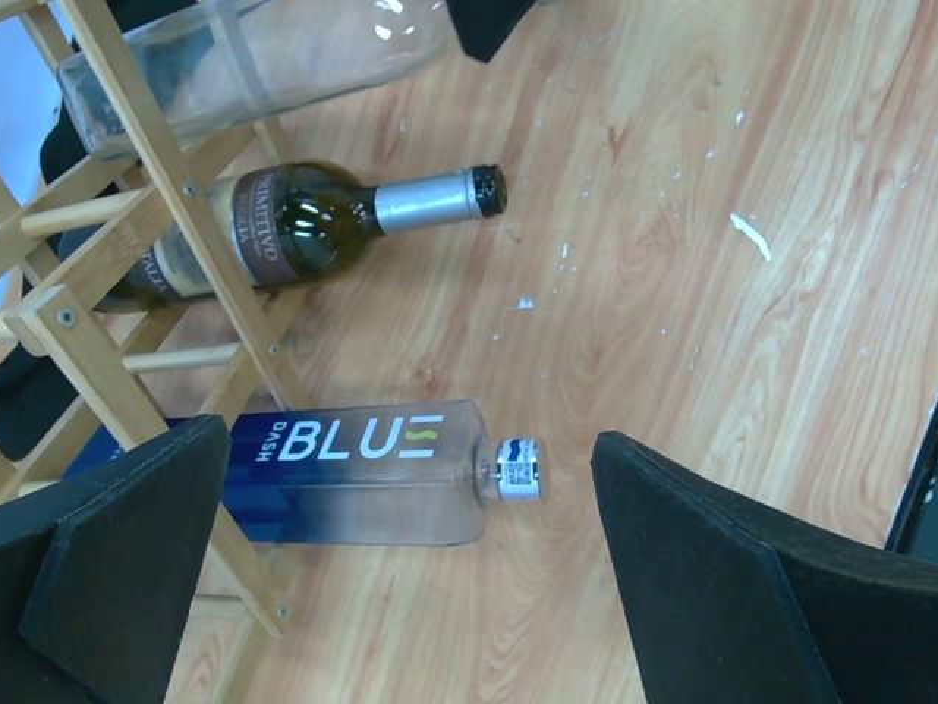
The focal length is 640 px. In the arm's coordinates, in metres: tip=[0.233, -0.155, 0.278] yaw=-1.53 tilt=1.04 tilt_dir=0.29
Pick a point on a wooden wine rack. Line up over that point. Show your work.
Wooden wine rack: at (52, 323)
Where the gripper would land: (583, 437)
Offset right in the image ≈ -0.159 m
Offset up in the image ≈ 0.041 m
Image right, in the arm's axes = (cos(yaw), sin(yaw)) = (cos(-1.53), sin(-1.53)) = (0.041, -0.999)
Image up, in the arm's axes = (-sin(yaw), cos(yaw)) = (0.999, 0.041)
Move = offset right · image right + offset up · image up = -0.159 · (0.041, -0.999) + 0.041 · (0.999, 0.041) = (0.034, 0.161) m
Goal = tip + move = (0.233, -0.155) + (0.034, 0.161) = (0.267, 0.006) m
Length of the move = √(0.034² + 0.161²) = 0.165 m
Already lined up (within 0.02 m)? 0.165 ≥ 0.02, so no
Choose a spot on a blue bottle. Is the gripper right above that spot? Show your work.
Blue bottle: at (371, 475)
Where the gripper would land: (583, 437)
Offset right in the image ≈ -0.089 m
Offset up in the image ≈ -0.020 m
Image right, in the arm's axes = (cos(yaw), sin(yaw)) = (cos(-1.53), sin(-1.53)) = (0.041, -0.999)
Image up, in the arm's axes = (-sin(yaw), cos(yaw)) = (0.999, 0.041)
Move = offset right · image right + offset up · image up = -0.089 · (0.041, -0.999) + (-0.020) · (0.999, 0.041) = (-0.024, 0.088) m
Goal = tip + move = (0.233, -0.155) + (-0.024, 0.088) = (0.209, -0.067) m
Length of the move = √((-0.024)² + 0.088²) = 0.091 m
Lined up (within 0.02 m)? 0.091 ≥ 0.02, so no
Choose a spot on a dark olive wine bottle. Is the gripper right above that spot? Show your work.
Dark olive wine bottle: at (302, 216)
Where the gripper would land: (583, 437)
Offset right in the image ≈ -0.134 m
Offset up in the image ≈ 0.121 m
Image right, in the arm's axes = (cos(yaw), sin(yaw)) = (cos(-1.53), sin(-1.53)) = (0.041, -0.999)
Image up, in the arm's axes = (-sin(yaw), cos(yaw)) = (0.999, 0.041)
Move = offset right · image right + offset up · image up = -0.134 · (0.041, -0.999) + 0.121 · (0.999, 0.041) = (0.115, 0.139) m
Goal = tip + move = (0.233, -0.155) + (0.115, 0.139) = (0.348, -0.016) m
Length of the move = √(0.115² + 0.139²) = 0.180 m
Lined up (within 0.02 m)? 0.180 ≥ 0.02, so no
